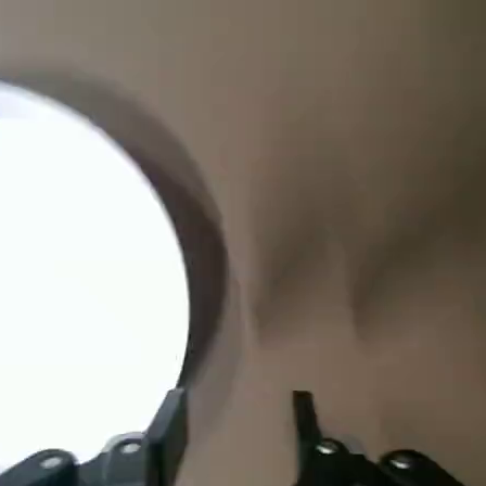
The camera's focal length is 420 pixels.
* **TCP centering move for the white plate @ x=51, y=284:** 9 centimeters to the left and 4 centimeters up
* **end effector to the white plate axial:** 4 centimeters
